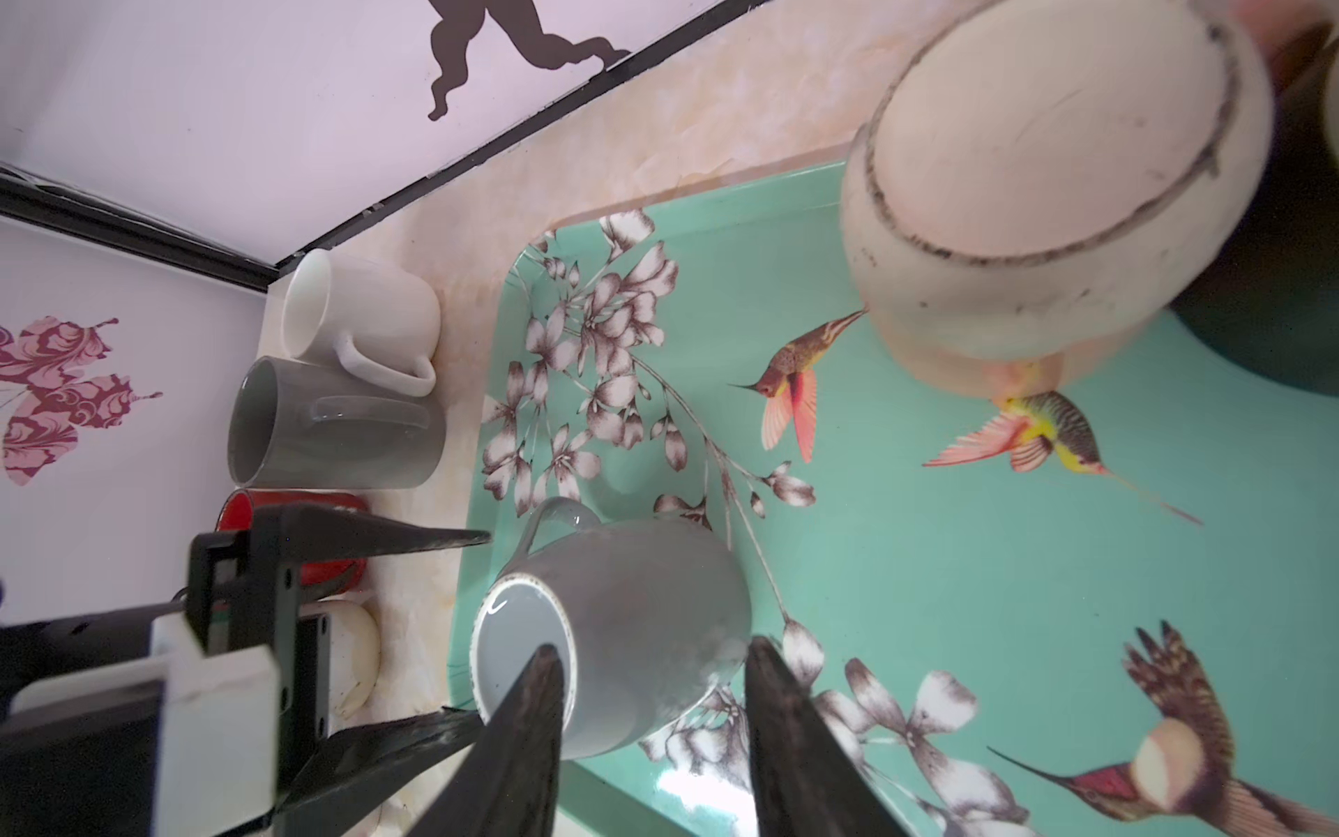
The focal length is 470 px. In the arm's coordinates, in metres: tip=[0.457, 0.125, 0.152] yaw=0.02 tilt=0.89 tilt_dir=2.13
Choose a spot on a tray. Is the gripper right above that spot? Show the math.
Tray: at (973, 585)
Spot straight below the gripper: (822, 601)
Gap right in the picture ≈ 0.056 m
Gap up in the picture ≈ 0.009 m
Picture right, in the arm's axes = (cos(yaw), sin(yaw)) = (cos(0.02), sin(0.02)) = (1.000, 0.020)
Picture up, in the arm's axes = (-sin(yaw), cos(yaw)) = (-0.020, 1.000)
Move = gap right · picture right + gap up · picture up = 0.056 · (1.000, 0.020) + 0.009 · (-0.020, 1.000) = (0.056, 0.010) m
New position = tip + move = (0.457, 0.125) + (0.056, 0.010) = (0.513, 0.135) m
Distance to move = √(0.056² + 0.010²) = 0.057 m
Lined up (within 0.02 m)? 0.057 ≥ 0.02, so no
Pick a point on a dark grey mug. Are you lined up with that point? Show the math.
Dark grey mug: at (318, 431)
Spot straight below the gripper: (822, 601)
Gap right in the picture ≈ -0.285 m
Gap up in the picture ≈ 0.087 m
Picture right, in the arm's axes = (cos(yaw), sin(yaw)) = (cos(0.02), sin(0.02)) = (1.000, 0.020)
Picture up, in the arm's axes = (-sin(yaw), cos(yaw)) = (-0.020, 1.000)
Move = gap right · picture right + gap up · picture up = -0.285 · (1.000, 0.020) + 0.087 · (-0.020, 1.000) = (-0.287, 0.081) m
New position = tip + move = (0.457, 0.125) + (-0.287, 0.081) = (0.170, 0.206) m
Distance to move = √((-0.287)² + 0.081²) = 0.298 m
Lined up (within 0.02 m)? 0.298 ≥ 0.02, so no
